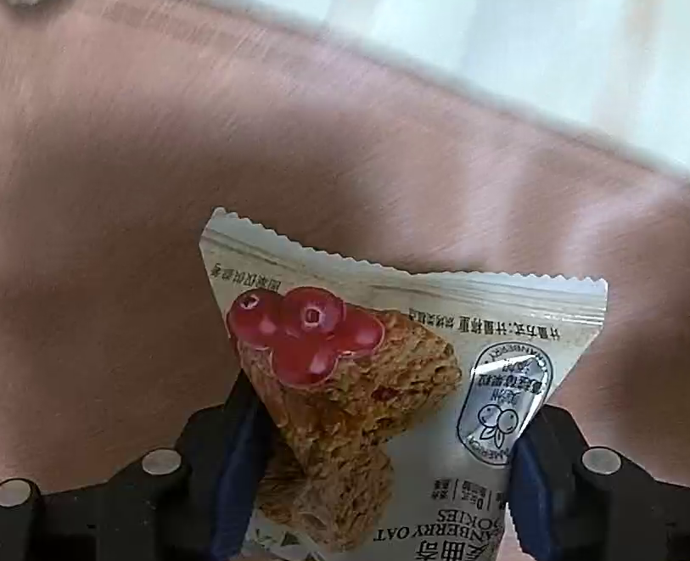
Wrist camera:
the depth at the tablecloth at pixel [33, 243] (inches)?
about 6.2 in

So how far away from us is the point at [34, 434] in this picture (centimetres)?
about 16.1 cm

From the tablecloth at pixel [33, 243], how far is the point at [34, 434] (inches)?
about 2.7 in

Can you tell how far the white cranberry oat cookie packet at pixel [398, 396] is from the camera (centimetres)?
about 9.3 cm

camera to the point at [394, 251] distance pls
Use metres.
about 0.154 m

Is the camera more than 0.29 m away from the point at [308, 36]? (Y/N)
N

